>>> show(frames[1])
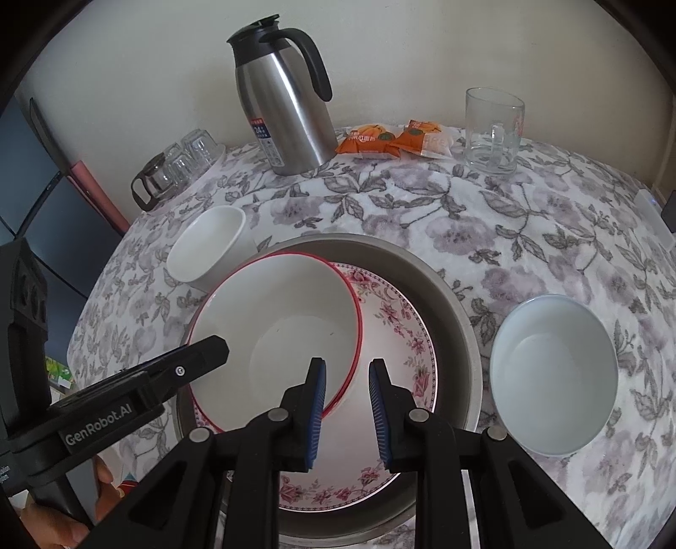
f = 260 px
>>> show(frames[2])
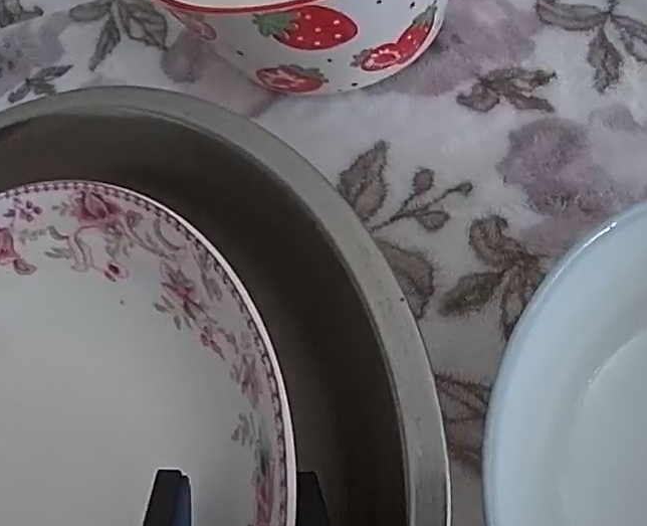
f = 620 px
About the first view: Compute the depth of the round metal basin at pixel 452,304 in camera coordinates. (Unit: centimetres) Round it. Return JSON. {"answer_cm": 16}
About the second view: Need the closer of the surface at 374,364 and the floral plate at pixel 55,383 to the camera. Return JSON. {"answer": "surface at 374,364"}
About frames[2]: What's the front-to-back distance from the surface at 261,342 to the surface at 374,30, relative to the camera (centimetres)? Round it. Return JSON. {"answer_cm": 6}
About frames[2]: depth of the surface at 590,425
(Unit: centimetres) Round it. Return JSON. {"answer_cm": 13}
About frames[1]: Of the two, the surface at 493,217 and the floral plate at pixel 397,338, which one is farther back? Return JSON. {"answer": "surface at 493,217"}
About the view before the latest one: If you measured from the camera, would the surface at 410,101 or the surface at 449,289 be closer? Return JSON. {"answer": "surface at 449,289"}
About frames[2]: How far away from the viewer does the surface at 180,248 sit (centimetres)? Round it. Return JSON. {"answer_cm": 14}
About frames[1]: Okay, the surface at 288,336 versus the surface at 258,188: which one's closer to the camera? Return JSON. {"answer": "surface at 288,336"}
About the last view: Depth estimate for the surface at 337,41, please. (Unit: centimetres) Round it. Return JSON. {"answer_cm": 18}
